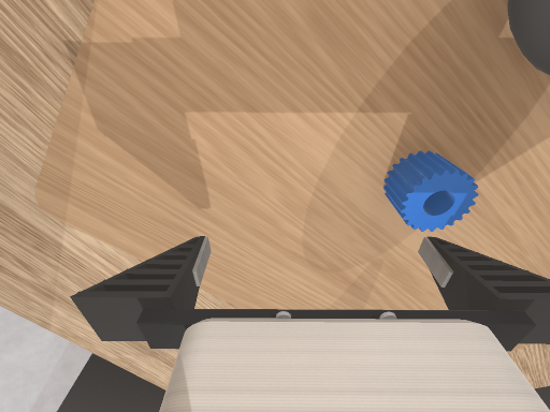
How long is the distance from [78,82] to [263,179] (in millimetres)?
86

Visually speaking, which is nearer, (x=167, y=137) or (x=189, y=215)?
(x=167, y=137)

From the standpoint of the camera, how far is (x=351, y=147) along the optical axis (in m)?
0.115

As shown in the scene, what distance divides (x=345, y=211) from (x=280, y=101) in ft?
0.216

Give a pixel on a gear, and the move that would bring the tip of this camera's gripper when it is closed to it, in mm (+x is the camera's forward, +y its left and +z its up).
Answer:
(424,181), offset (-28, -40, 29)

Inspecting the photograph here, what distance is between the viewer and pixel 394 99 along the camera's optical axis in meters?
0.104

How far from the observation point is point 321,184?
0.126m

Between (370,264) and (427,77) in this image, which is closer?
(427,77)

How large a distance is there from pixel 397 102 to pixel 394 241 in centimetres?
7.8

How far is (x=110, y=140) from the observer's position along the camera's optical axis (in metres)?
0.115

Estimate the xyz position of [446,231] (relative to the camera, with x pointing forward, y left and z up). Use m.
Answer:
(0.141, -0.096, -0.014)

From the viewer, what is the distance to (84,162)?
121mm

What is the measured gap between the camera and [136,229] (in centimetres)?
14.3

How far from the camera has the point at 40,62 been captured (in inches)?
3.89

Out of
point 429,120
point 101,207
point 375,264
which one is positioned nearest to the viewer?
point 429,120

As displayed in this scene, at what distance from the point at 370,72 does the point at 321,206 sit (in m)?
0.064

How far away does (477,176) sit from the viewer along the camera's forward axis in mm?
122

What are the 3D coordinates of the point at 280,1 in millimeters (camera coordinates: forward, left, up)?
(87, -2, 72)
